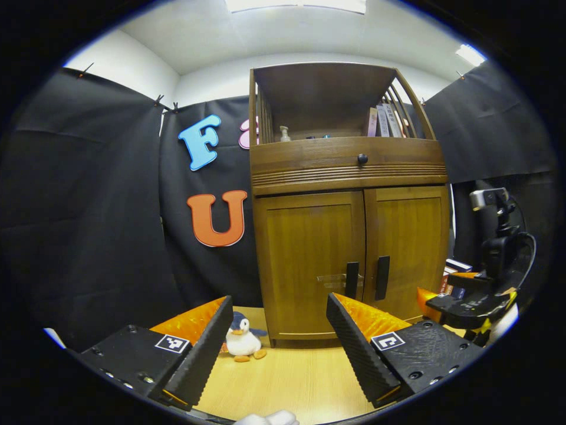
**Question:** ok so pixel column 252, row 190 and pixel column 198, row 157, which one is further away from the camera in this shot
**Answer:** Pixel column 198, row 157.

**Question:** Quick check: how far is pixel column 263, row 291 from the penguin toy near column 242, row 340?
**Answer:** 8.3 inches.

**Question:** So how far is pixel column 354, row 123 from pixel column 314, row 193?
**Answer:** 22.5 inches.

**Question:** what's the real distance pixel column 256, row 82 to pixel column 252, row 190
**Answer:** 20.2 inches.

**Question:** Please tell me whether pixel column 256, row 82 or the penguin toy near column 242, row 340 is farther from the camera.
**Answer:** Pixel column 256, row 82.

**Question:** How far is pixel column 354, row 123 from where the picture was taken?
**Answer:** 28.9 inches.

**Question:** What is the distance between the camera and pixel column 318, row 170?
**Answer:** 17.0 inches.

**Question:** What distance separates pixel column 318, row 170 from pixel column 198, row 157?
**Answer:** 28.0 inches.

